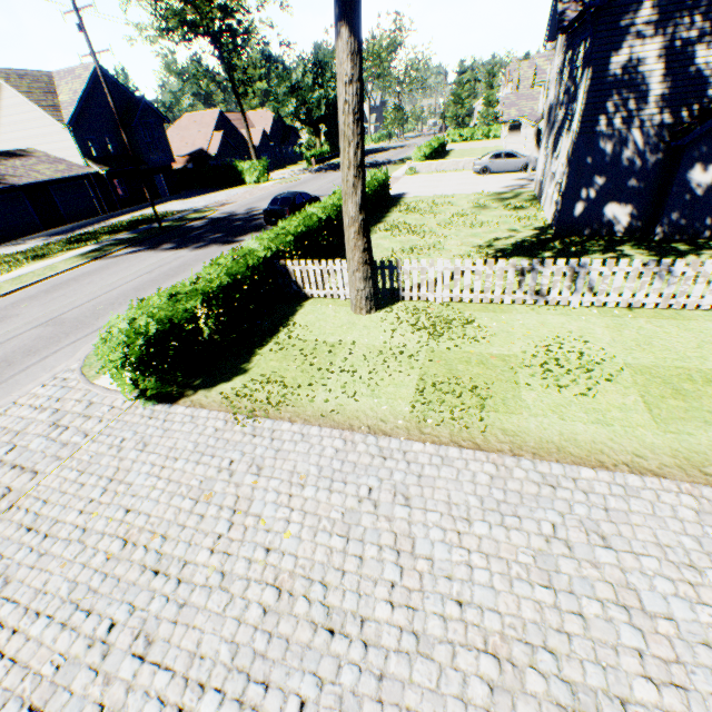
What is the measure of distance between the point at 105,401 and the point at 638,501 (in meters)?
10.1

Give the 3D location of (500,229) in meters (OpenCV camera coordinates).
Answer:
(6.44, -5.65, 15.92)

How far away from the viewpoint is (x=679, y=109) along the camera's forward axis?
446 inches

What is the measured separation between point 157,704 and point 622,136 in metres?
17.7

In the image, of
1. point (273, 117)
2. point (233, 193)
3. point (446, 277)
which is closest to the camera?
point (446, 277)

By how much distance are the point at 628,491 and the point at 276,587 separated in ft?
16.1

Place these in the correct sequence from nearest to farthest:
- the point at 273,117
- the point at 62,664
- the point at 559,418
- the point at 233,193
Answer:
the point at 62,664
the point at 559,418
the point at 233,193
the point at 273,117

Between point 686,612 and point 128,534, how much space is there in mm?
7006

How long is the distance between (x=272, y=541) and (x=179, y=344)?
16.1 ft

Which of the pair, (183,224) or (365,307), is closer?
(365,307)

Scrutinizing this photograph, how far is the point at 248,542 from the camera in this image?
16.2ft

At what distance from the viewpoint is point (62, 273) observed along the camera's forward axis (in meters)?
17.6

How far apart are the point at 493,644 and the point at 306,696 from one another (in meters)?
1.97

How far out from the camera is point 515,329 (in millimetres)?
8797

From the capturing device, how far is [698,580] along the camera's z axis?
400cm

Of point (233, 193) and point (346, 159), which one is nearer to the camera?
point (346, 159)

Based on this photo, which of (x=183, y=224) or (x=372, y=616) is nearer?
(x=372, y=616)

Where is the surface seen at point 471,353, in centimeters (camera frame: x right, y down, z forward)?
(264, -6, 816)

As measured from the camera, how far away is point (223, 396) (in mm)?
7789

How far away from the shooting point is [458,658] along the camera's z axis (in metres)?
3.66

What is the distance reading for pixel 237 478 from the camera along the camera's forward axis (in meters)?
5.87

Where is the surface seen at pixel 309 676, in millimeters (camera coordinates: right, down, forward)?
(-474, 3298, 3658)

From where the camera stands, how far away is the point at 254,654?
3863 millimetres
